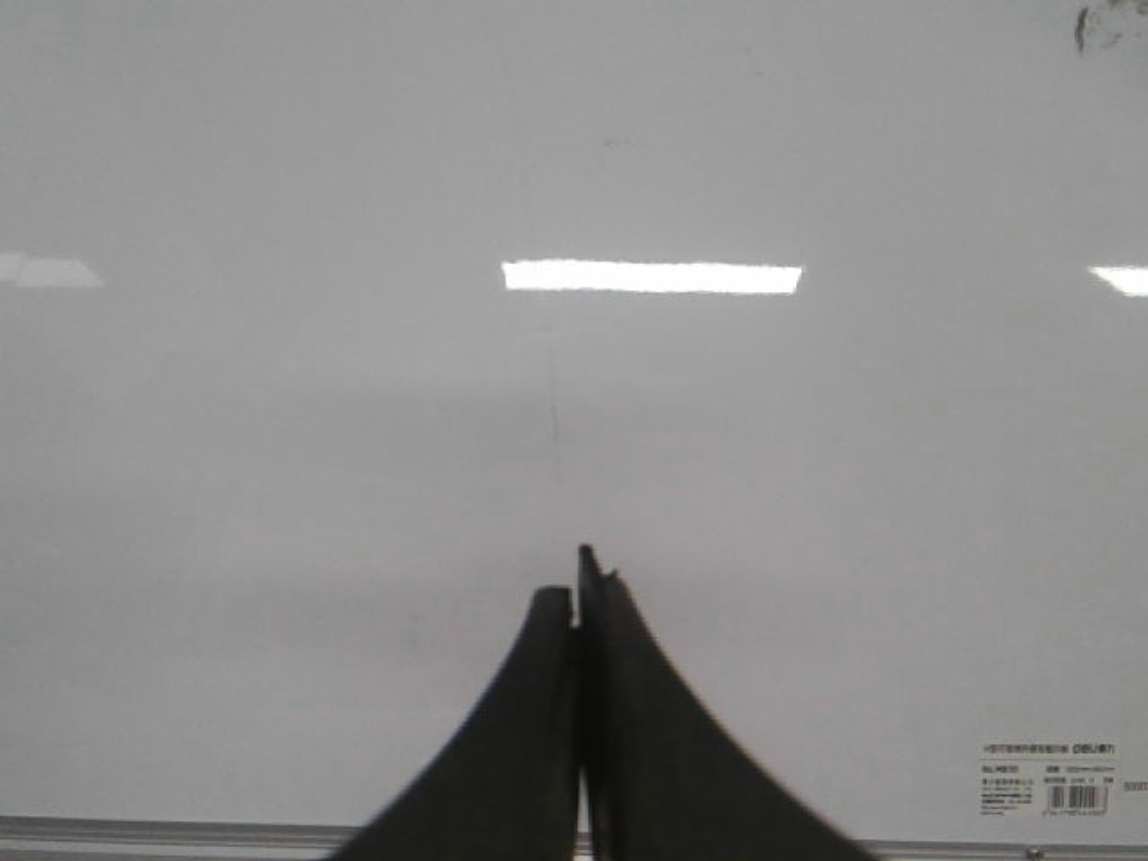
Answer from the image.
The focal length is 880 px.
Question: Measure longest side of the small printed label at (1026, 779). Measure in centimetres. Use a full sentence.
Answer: The maximum extent of the small printed label at (1026, 779) is roughly 5.0 centimetres.

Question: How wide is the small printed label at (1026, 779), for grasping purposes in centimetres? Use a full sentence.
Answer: Edge to edge, the small printed label at (1026, 779) spans 2.7 centimetres.

